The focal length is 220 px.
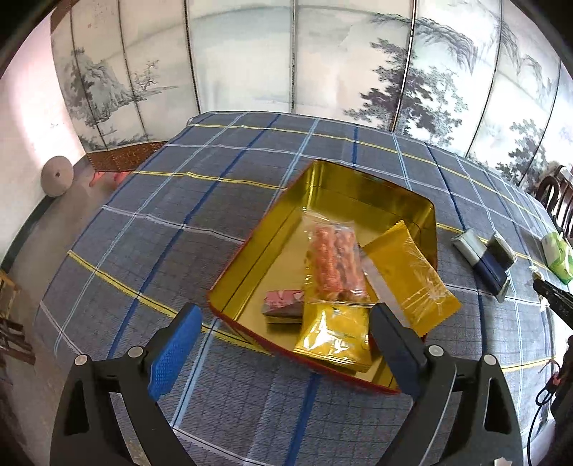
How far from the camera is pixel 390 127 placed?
0.844m

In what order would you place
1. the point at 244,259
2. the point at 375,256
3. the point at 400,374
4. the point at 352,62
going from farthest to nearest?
the point at 352,62 > the point at 244,259 > the point at 375,256 > the point at 400,374

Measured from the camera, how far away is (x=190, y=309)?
0.096m

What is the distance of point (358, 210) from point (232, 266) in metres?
0.194

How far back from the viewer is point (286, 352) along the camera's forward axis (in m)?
0.139

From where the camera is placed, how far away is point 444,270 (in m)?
0.231

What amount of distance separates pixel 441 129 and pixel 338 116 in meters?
0.526

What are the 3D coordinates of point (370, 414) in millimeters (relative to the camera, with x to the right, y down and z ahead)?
(75, 150, 141)

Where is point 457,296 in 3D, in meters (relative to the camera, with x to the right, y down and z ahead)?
(0.214, 0.065, 0.207)

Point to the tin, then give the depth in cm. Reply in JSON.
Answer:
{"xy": [319, 201], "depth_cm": 30.4}

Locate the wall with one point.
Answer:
(25, 118)

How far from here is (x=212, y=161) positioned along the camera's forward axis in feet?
1.232

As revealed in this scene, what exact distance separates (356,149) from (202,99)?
0.938 m

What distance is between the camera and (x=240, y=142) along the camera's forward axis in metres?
0.422

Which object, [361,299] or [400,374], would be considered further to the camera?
[361,299]

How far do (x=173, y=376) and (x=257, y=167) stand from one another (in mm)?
340

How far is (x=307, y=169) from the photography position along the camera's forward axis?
0.268 m

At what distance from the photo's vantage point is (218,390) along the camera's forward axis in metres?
0.156

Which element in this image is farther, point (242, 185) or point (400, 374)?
point (242, 185)
